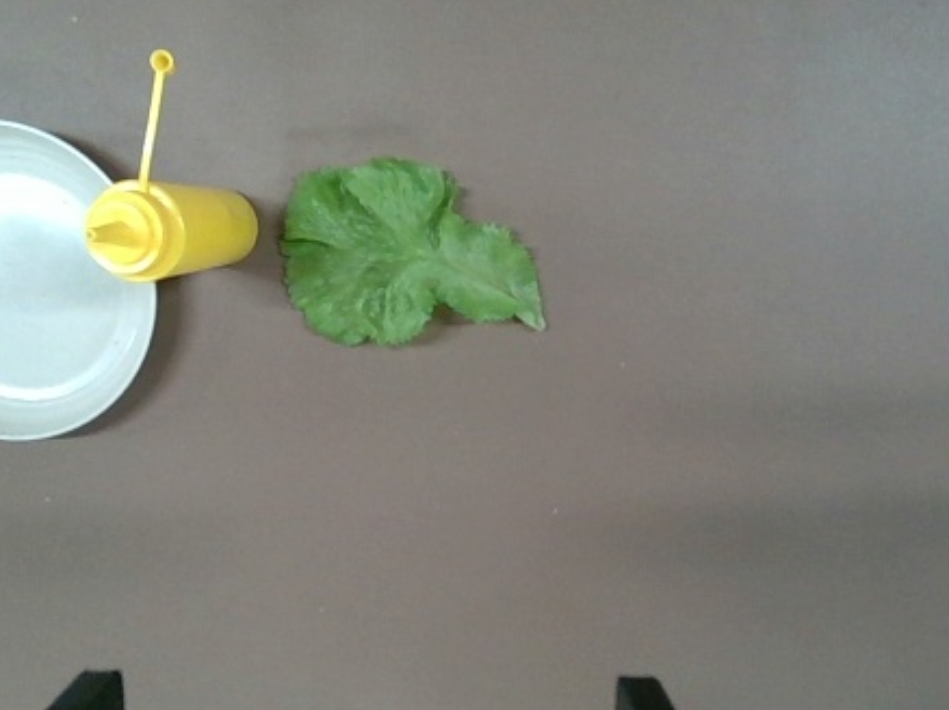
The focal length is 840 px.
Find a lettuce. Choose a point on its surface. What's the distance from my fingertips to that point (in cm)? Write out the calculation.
Where the fingertips would meet: at (376, 695), depth ≈ 16.4 cm
Lettuce: at (380, 247), depth ≈ 50.8 cm
Ahead = object depth - fingertip depth = 50.8 - 16.4 = 34.4 cm
Right of the fingertips ≈ -2.1 cm
Down from the fingertips ≈ -14.6 cm
Straight-line distance = sqrt(ahead^2 + right^2 + down^2) = sqrt(34.4^2 + (-2.1)^2 + (-14.6)^2) = 37.4 cm
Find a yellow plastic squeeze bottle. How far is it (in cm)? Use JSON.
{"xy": [150, 230], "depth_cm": 37.4}
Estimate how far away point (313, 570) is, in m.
0.564
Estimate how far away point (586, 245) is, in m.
0.511
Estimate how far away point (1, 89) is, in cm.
51.1
